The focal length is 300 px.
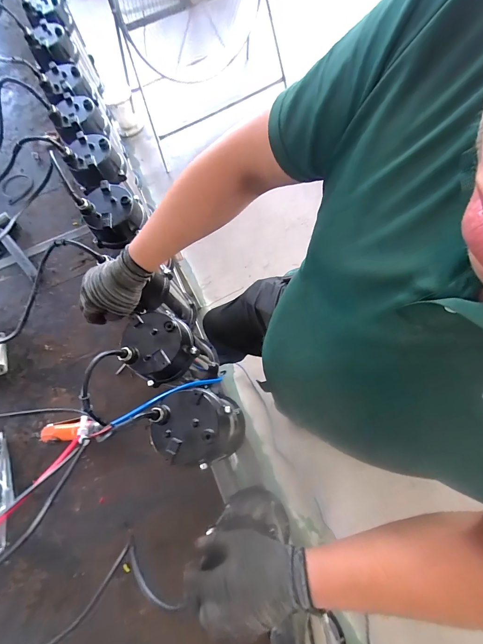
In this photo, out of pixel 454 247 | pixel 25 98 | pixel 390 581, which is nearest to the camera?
pixel 454 247

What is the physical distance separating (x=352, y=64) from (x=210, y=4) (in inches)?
77.51

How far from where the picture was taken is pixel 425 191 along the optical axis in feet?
0.74

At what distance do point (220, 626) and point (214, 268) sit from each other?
59.36 inches

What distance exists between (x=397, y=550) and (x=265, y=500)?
0.33 meters

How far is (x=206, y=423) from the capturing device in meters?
0.47

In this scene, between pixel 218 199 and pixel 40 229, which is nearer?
pixel 218 199

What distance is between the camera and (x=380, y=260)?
267mm

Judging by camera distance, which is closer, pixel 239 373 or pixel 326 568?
pixel 326 568

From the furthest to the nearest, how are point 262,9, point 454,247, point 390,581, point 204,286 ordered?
point 262,9 → point 204,286 → point 390,581 → point 454,247

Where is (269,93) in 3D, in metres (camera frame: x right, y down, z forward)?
(0.182, -1.496, 1.994)

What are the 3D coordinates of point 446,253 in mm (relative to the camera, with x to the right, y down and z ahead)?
(146, -49, 216)

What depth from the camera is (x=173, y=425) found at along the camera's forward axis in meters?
0.47

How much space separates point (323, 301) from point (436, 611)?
34.1 cm

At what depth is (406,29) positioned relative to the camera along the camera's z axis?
0.22 metres

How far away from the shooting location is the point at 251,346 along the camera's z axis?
83.0 centimetres

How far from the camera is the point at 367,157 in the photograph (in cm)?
26.2

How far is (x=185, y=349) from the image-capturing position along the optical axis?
0.55m

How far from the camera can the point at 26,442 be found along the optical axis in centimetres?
73.5

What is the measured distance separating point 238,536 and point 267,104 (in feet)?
7.88

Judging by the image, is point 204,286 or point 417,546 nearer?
point 417,546

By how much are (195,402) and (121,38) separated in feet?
7.68

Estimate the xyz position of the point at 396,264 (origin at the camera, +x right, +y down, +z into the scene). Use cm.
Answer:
(12.8, -4.8, 25.2)
